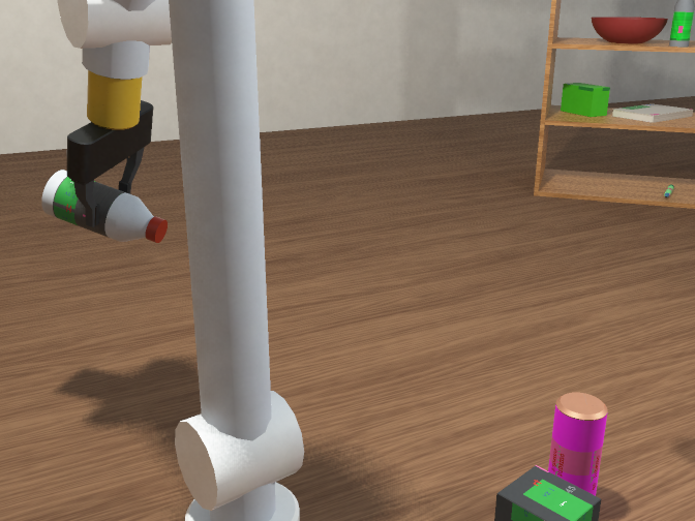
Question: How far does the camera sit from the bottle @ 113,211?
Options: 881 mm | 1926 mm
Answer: 881 mm

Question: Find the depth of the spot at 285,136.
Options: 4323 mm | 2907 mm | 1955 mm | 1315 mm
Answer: 2907 mm

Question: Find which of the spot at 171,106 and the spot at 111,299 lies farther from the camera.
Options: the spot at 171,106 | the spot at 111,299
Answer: the spot at 171,106

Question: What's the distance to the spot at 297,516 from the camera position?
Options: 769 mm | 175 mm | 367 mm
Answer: 769 mm

